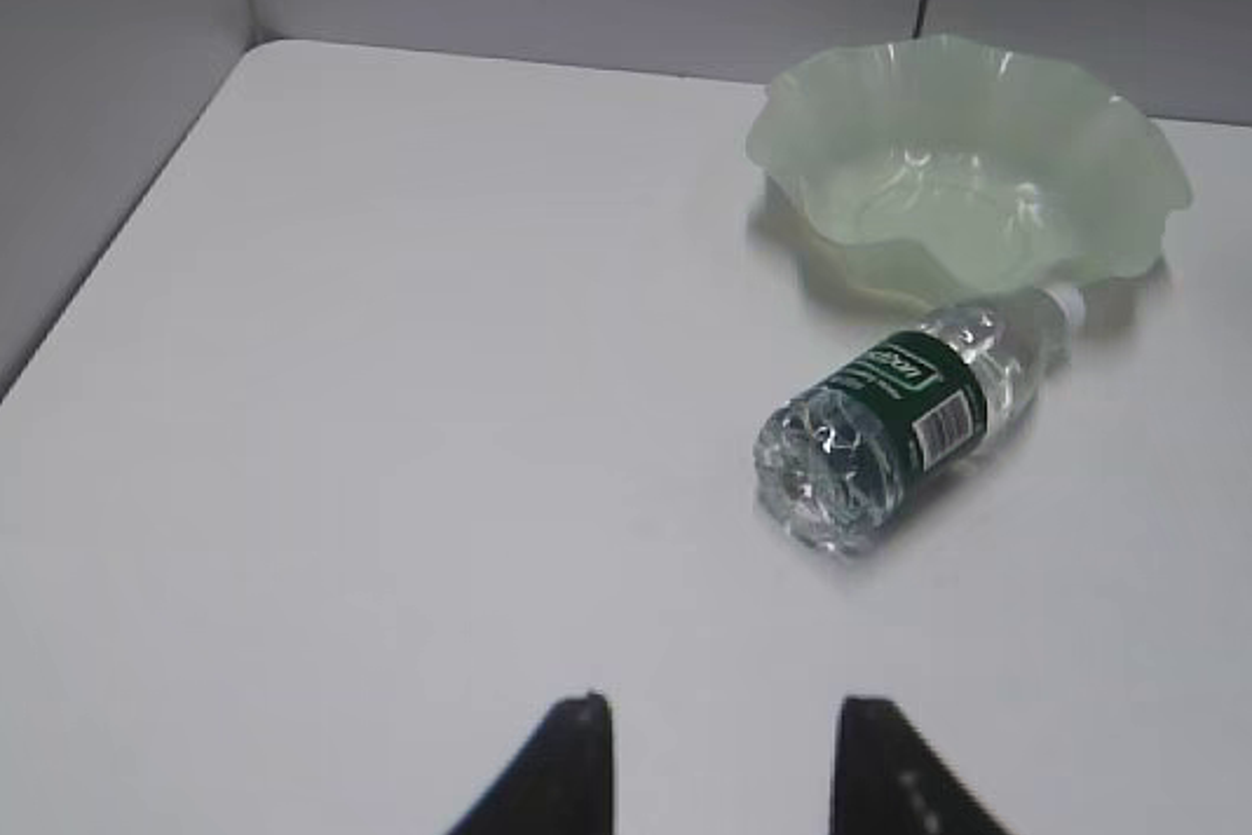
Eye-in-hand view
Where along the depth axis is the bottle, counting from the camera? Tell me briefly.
Roughly 43.4 centimeters from the viewpoint.

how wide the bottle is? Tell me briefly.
Close to 5.9 centimeters.

